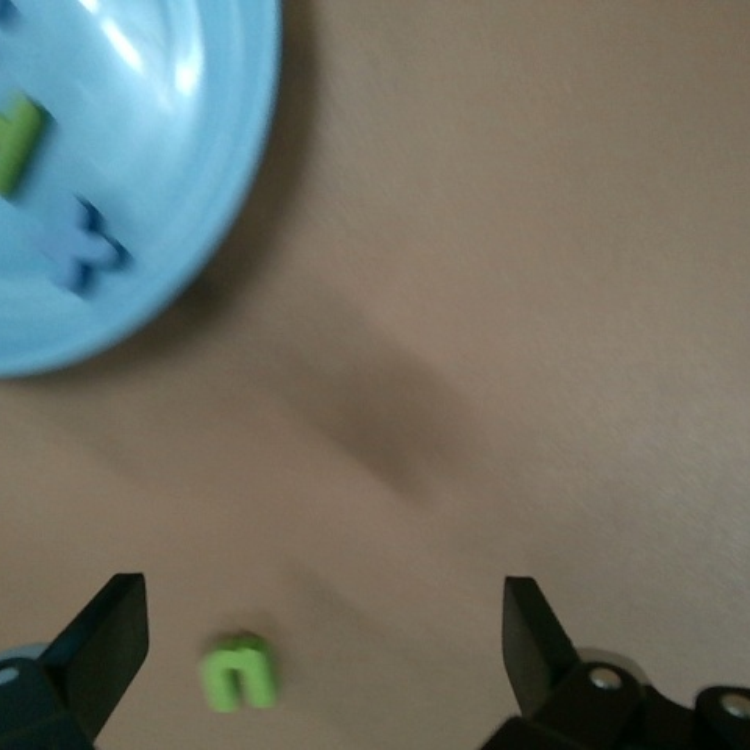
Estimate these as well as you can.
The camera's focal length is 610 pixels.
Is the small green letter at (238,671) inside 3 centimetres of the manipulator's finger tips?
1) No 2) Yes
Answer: 1
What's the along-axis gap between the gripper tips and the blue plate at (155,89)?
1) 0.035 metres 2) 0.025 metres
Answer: 1
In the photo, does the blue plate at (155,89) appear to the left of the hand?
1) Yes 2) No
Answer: 1
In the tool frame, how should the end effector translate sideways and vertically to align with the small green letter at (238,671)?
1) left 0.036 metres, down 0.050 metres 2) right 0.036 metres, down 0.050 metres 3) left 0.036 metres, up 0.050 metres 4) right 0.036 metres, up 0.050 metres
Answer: 1
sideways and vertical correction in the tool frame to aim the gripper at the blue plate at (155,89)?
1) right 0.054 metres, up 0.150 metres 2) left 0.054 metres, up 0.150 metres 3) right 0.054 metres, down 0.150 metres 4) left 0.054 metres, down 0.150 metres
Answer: 2
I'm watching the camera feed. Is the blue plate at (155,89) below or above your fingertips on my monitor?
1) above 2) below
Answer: 1
